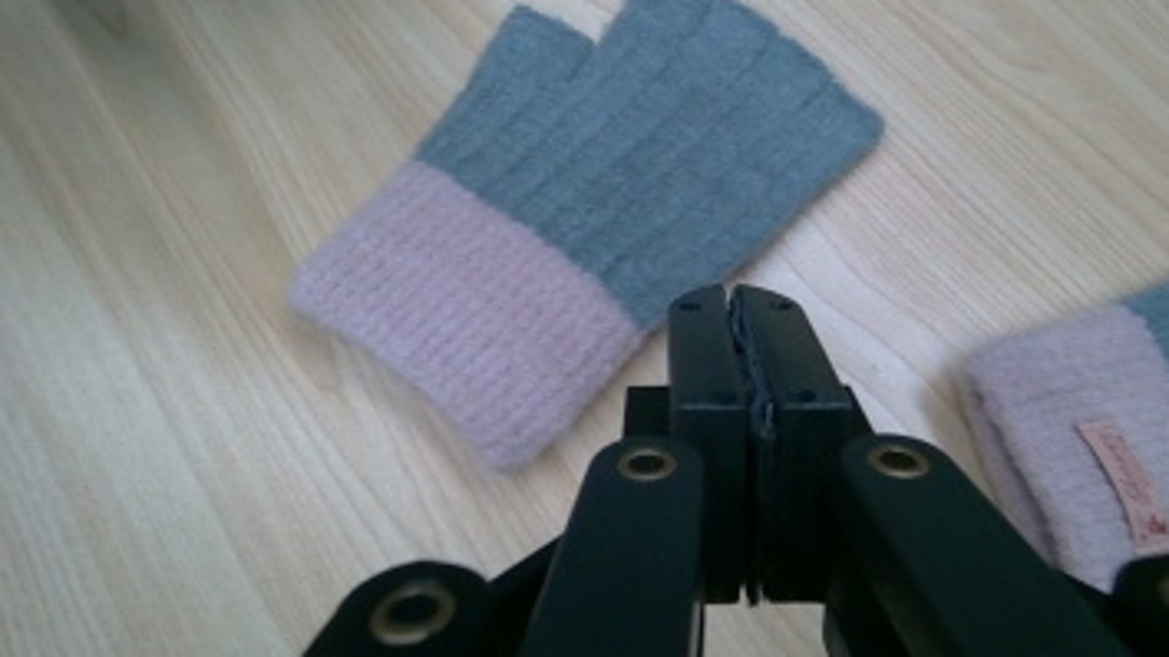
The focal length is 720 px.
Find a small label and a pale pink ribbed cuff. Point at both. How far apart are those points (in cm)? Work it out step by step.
Small label: at (1150, 523), depth ≈ 17.5 cm
Pale pink ribbed cuff: at (440, 285), depth ≈ 18.8 cm
Gap in the image plane ≈ 18.8 cm
Depth gap = 18.8 − 17.5 = 1.3 cm
Distance = √(gap in the image plane² + depth gap²) = √(18.8² + 1.3²) = 18.8 cm
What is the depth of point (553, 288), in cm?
18.5
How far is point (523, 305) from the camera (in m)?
0.185
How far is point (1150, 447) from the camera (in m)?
0.187
